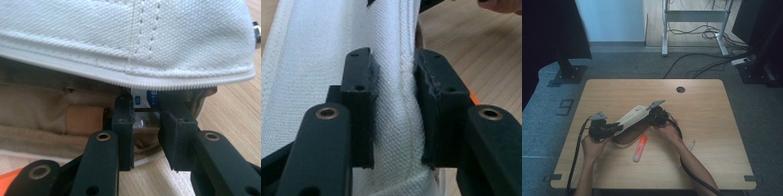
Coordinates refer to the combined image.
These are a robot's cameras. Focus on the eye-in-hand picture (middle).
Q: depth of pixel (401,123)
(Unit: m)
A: approx. 0.094 m
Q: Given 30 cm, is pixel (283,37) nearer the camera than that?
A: yes
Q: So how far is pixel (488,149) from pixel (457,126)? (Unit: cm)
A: approx. 2.1 cm
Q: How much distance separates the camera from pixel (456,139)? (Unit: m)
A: approx. 0.088 m
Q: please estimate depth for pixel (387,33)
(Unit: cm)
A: approx. 12.3 cm
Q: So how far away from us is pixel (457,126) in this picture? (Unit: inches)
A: approx. 3.4 in
